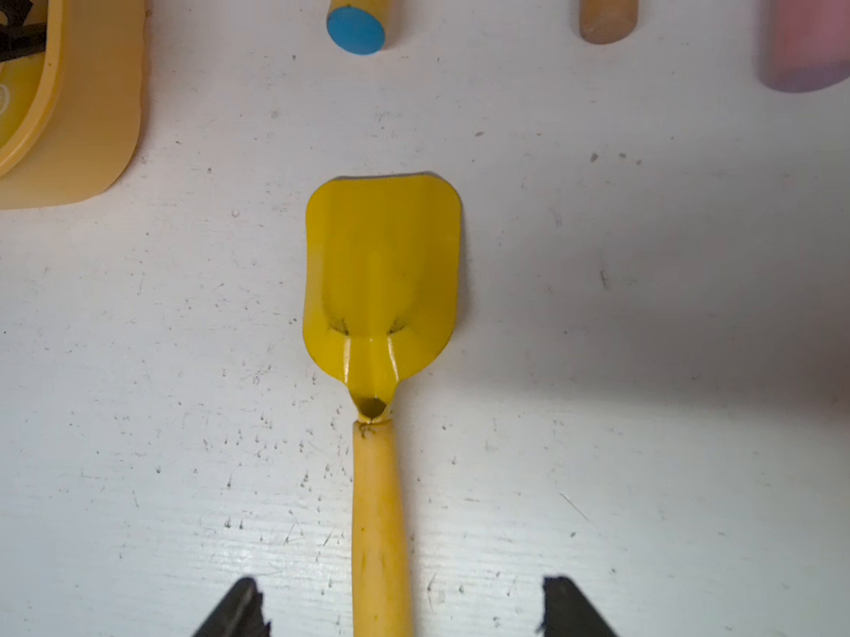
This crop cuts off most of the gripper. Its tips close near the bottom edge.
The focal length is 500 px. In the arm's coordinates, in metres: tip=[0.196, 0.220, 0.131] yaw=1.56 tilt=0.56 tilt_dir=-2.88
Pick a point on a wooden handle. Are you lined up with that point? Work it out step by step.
Wooden handle: pixel (384, 632)
Spot straight below the gripper: (444, 469)
Gap right in the image ≈ -0.021 m
Gap up in the image ≈ -0.052 m
Image right, in the arm's axes = (cos(yaw), sin(yaw)) = (cos(1.56), sin(1.56)) = (0.011, 1.000)
Image up, in the arm's axes = (-sin(yaw), cos(yaw)) = (-1.000, 0.011)
Move = gap right · image right + gap up · image up = -0.021 · (0.011, 1.000) + (-0.052) · (-1.000, 0.011) = (0.052, -0.022) m
Goal = tip + move = (0.196, 0.220) + (0.052, -0.022) = (0.248, 0.198) m
Length of the move = √(0.052² + (-0.022)²) = 0.056 m
Lined up (within 0.02 m)? 0.056 ≥ 0.02, so no
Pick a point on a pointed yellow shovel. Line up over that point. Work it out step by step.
Pointed yellow shovel: pixel (384, 224)
Spot straight below the gripper: (444, 469)
Gap right in the image ≈ -0.025 m
Gap up in the image ≈ 0.098 m
Image right, in the arm's axes = (cos(yaw), sin(yaw)) = (cos(1.56), sin(1.56)) = (0.011, 1.000)
Image up, in the arm's axes = (-sin(yaw), cos(yaw)) = (-1.000, 0.011)
Move = gap right · image right + gap up · image up = -0.025 · (0.011, 1.000) + 0.098 · (-1.000, 0.011) = (-0.098, -0.024) m
Goal = tip + move = (0.196, 0.220) + (-0.098, -0.024) = (0.098, 0.196) m
Length of the move = √((-0.098)² + (-0.024)²) = 0.101 m
Lined up to begin with (within 0.02 m)? 0.101 ≥ 0.02, so no
